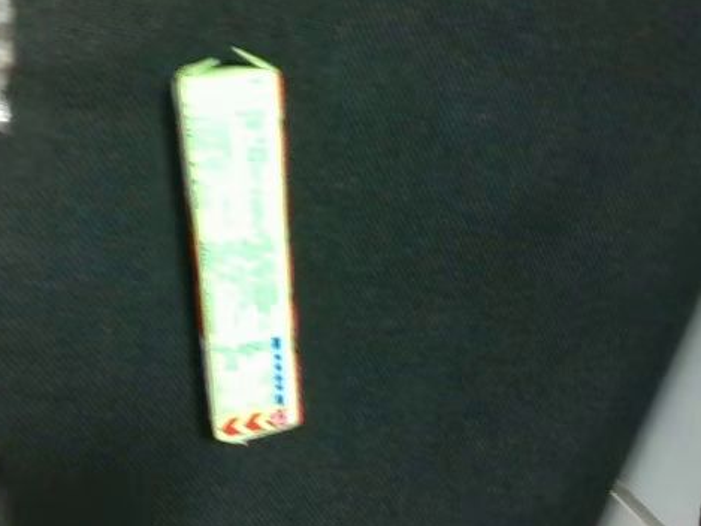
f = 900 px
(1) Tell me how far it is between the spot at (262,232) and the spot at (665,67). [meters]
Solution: Straight line: 0.163 m.
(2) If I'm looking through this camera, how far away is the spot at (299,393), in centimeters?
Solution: 33.4 cm, roughly.
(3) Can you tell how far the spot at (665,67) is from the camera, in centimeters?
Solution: It's 33.3 cm away.
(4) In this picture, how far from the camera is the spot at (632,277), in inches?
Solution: I'd estimate 14.4 in.
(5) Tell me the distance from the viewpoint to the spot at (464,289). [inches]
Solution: 13.4 in from the camera.
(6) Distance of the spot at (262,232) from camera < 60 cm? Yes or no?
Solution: yes
